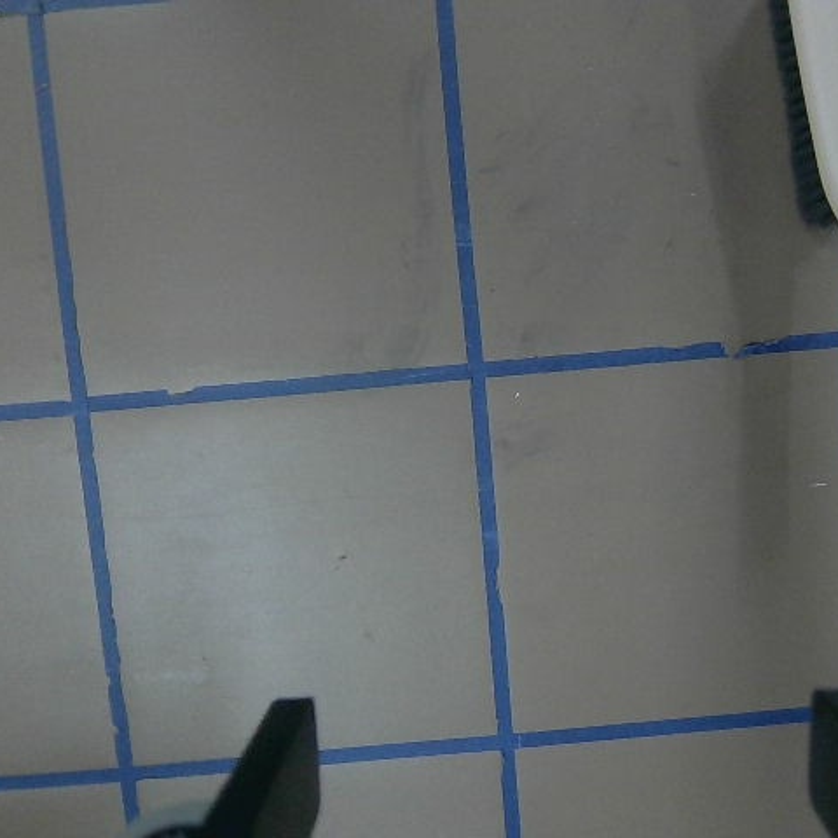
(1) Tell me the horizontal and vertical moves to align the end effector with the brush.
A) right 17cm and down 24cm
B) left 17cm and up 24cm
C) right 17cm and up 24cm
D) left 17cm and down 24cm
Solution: C) right 17cm and up 24cm
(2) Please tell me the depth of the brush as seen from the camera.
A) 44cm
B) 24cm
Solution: A) 44cm
